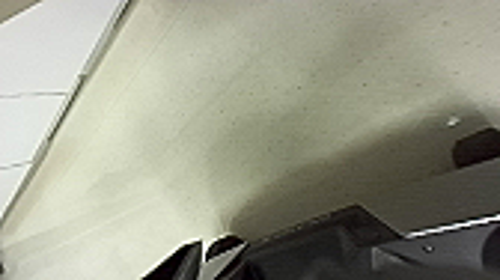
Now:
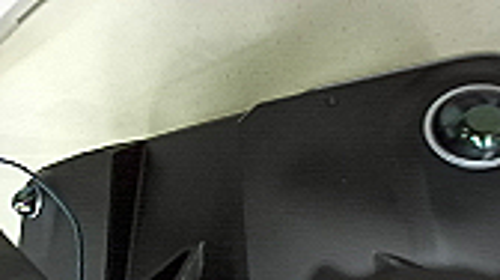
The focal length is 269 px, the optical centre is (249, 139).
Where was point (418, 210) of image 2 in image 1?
out of view
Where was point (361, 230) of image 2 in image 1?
out of view
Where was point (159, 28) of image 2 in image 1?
[186, 121]
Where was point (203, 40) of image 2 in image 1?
[233, 123]
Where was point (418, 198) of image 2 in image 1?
out of view
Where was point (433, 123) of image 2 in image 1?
out of view
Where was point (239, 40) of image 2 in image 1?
[266, 116]
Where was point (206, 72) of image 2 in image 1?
[248, 151]
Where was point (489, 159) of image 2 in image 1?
out of view
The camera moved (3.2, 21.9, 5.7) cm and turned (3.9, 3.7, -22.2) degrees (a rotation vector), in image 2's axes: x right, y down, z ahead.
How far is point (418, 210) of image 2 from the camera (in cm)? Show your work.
Same point in image 1: out of view, so can't triangulate
Depth by eye ≈ 18.0 cm
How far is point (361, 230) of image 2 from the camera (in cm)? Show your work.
Same point in image 1: out of view, so can't triangulate
Depth by eye ≈ 19.4 cm
